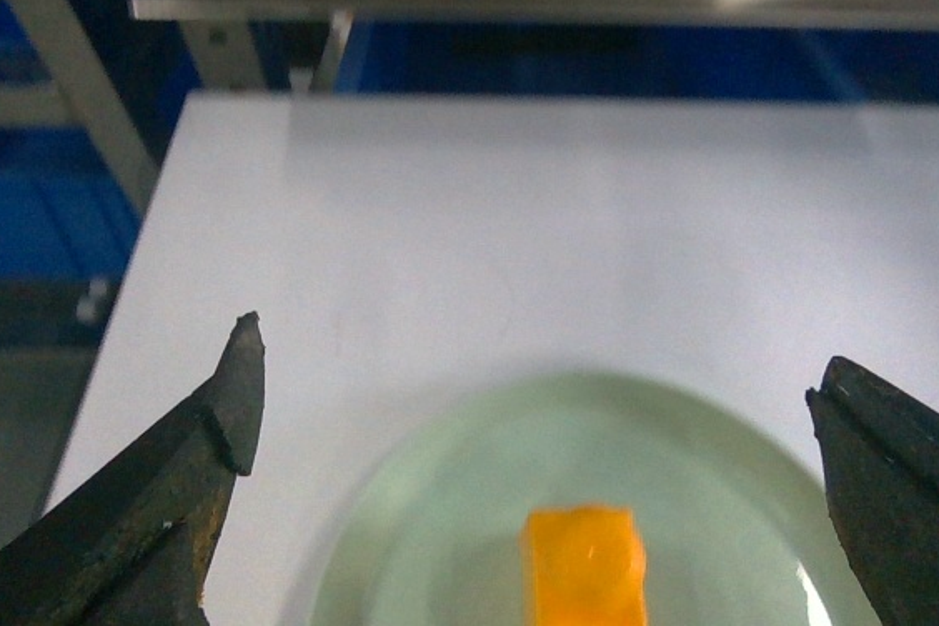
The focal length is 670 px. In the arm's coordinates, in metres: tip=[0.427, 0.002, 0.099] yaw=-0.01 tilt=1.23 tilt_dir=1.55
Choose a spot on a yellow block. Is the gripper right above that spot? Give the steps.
Yellow block: at (586, 566)
Going straight down, the gripper lands at: (500, 605)
Gap right in the picture: about 0.022 m
Gap up in the picture: about -0.001 m
Picture right, in the arm's axes = (cos(yaw), sin(yaw)) = (cos(-0.01), sin(-0.01)) = (1.000, -0.010)
Picture up, in the arm's axes = (-sin(yaw), cos(yaw)) = (0.010, 1.000)
Move = gap right * picture right + gap up * picture up = 0.022 * (1.000, -0.010) + (-0.001) * (0.010, 1.000) = (0.022, -0.001) m
New position = tip + move = (0.427, 0.002) + (0.022, -0.001) = (0.449, 0.001) m
Length of the move = sqrt(0.022^2 + (-0.001)^2) = 0.022 m
Lined up (within 0.02 m)? 0.022 >= 0.02, so no
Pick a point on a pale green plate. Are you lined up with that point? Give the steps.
Pale green plate: at (443, 528)
Going straight down, the gripper lands at: (500, 605)
Gap right in the picture: about -0.018 m
Gap up in the picture: about 0.024 m
Picture right, in the arm's axes = (cos(yaw), sin(yaw)) = (cos(-0.01), sin(-0.01)) = (1.000, -0.010)
Picture up, in the arm's axes = (-sin(yaw), cos(yaw)) = (0.010, 1.000)
Move = gap right * picture right + gap up * picture up = -0.018 * (1.000, -0.010) + 0.024 * (0.010, 1.000) = (-0.018, 0.024) m
New position = tip + move = (0.427, 0.002) + (-0.018, 0.024) = (0.409, 0.026) m
Length of the move = sqrt((-0.018)^2 + 0.024^2) = 0.030 m
Lined up (within 0.02 m)? 0.030 >= 0.02, so no
